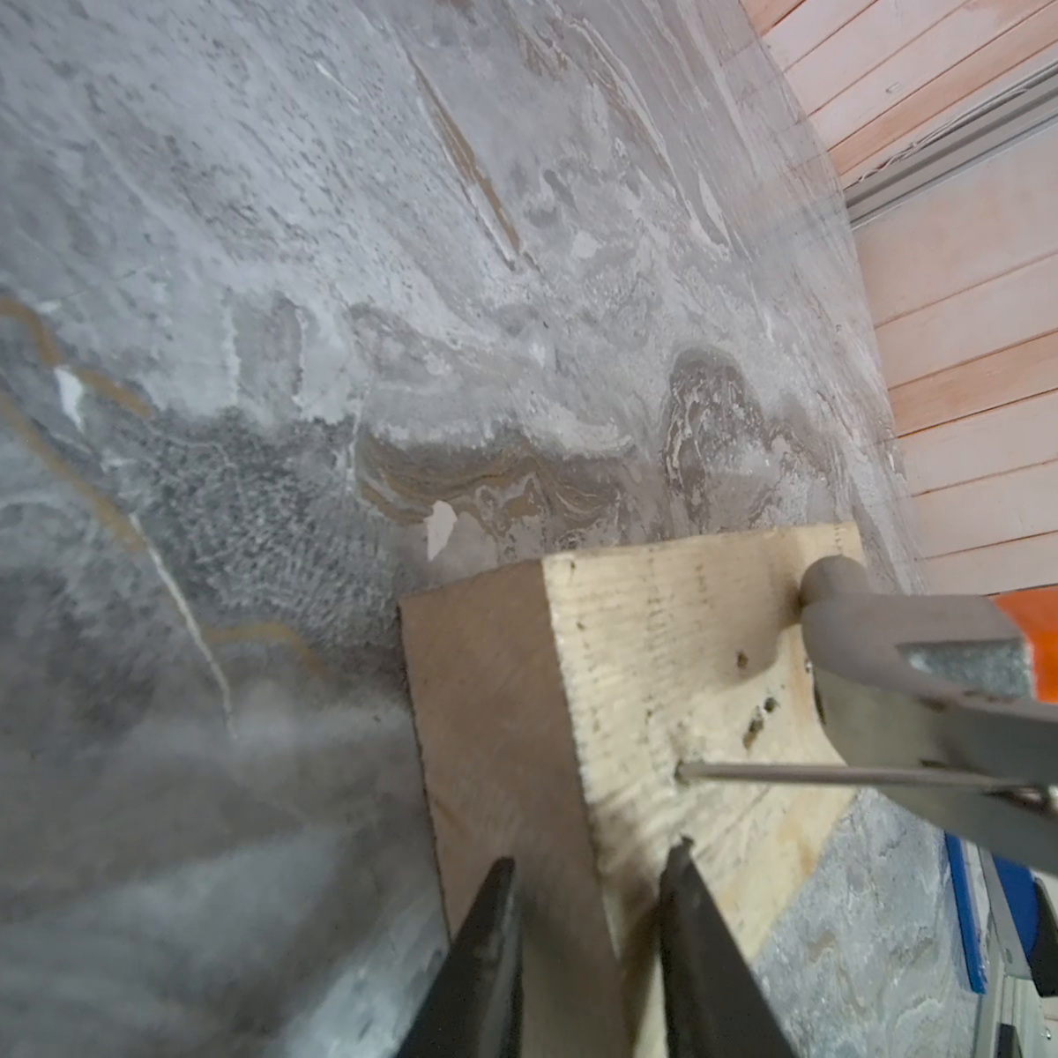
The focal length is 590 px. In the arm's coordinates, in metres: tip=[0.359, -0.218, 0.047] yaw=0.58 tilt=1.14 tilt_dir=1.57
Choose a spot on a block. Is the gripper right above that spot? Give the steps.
Block: pixel (640, 641)
Where the gripper would land: (592, 876)
Error right in the image: about 0.003 m
Error up in the image: about 0.035 m
Image right, in the arm's axes = (cos(yaw), sin(yaw)) = (cos(0.58), sin(0.58)) = (0.836, 0.548)
Image up, in the arm's axes = (-sin(yaw), cos(yaw)) = (-0.548, 0.836)
Move = error right * image right + error up * image up = 0.003 * (0.836, 0.548) + 0.035 * (-0.548, 0.836) = (-0.017, 0.031) m
Goal = tip + move = (0.359, -0.218) + (-0.017, 0.031) = (0.342, -0.187) m
Distance to move = sqrt((-0.017)^2 + 0.031^2) = 0.035 m
Lined up (within 0.02 m)? 0.035 >= 0.02, so no
